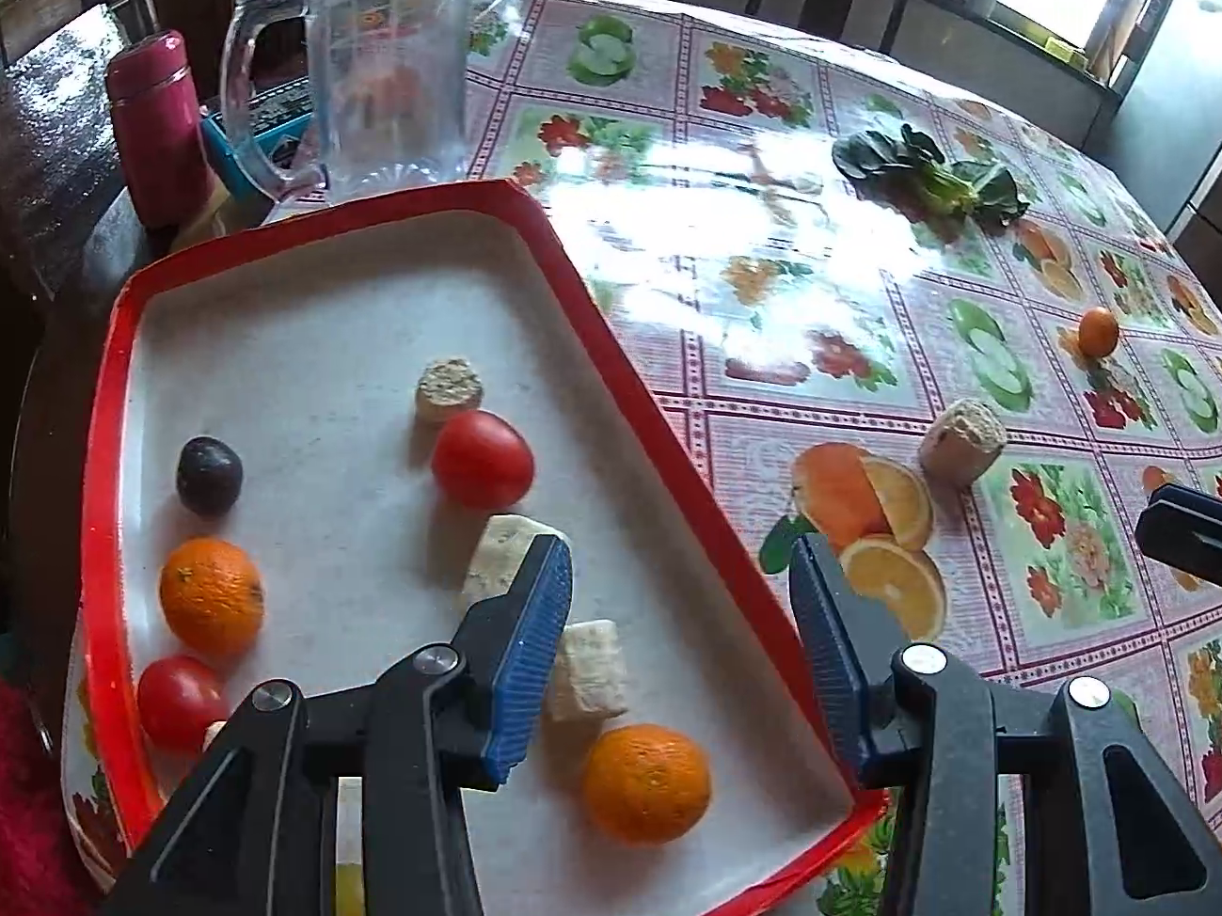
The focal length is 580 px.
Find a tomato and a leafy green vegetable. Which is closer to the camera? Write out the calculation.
Tomato: at (480, 463), depth ~ 17.1 cm
Leafy green vegetable: at (908, 165), depth ~ 38.3 cm
Comparison: 17.1 < 38.3
Closer to the camera: tomato
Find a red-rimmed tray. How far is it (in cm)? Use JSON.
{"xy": [286, 339], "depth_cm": 20.6}
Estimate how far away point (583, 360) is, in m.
0.226
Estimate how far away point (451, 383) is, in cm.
19.3
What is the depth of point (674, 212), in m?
0.319
